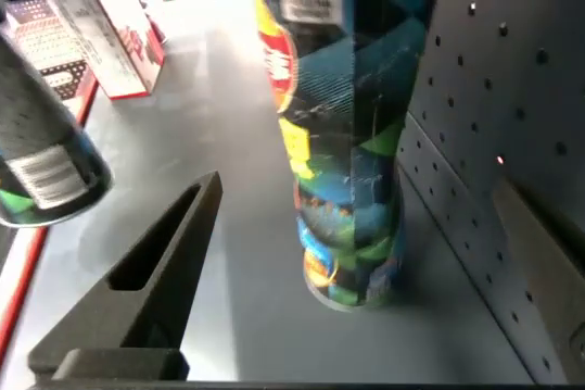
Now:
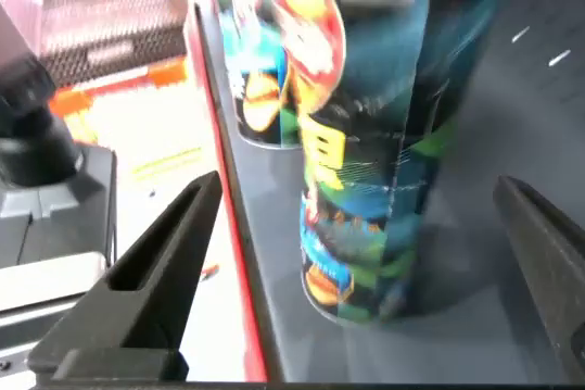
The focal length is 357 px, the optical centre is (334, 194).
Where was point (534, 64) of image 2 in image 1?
hidden
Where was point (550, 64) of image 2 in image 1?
hidden
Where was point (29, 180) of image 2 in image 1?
out of view
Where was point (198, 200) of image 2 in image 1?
on the gripper
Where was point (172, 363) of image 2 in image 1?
on the gripper
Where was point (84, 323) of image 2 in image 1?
on the gripper
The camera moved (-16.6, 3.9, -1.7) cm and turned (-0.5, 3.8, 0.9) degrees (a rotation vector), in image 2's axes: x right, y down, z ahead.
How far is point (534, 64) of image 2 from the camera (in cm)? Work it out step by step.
Match in image 1: hidden, so can't triangulate
Depth ≈ 34.7 cm
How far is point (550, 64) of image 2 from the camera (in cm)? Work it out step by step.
Match in image 1: hidden, so can't triangulate
Depth ≈ 33.1 cm
